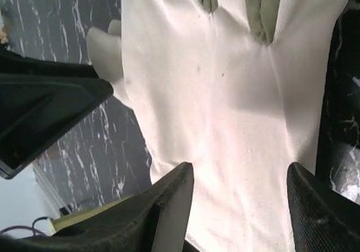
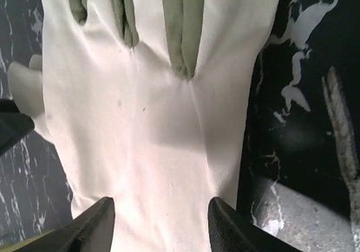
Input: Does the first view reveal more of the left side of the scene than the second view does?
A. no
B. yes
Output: B.
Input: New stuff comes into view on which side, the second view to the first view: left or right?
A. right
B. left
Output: B.
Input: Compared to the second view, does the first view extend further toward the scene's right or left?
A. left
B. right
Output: A.
